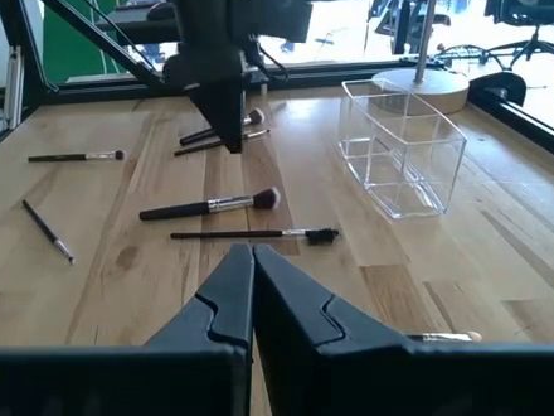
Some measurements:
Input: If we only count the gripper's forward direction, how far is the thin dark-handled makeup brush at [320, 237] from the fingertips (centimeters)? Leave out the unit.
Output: 23.0
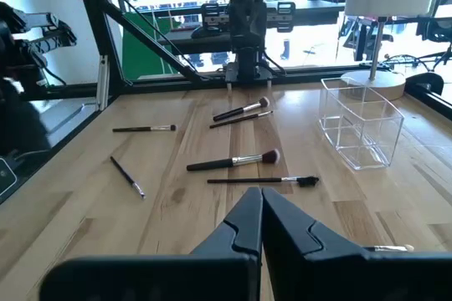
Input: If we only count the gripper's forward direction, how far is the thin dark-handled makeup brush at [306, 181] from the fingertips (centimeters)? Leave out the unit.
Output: 23.3
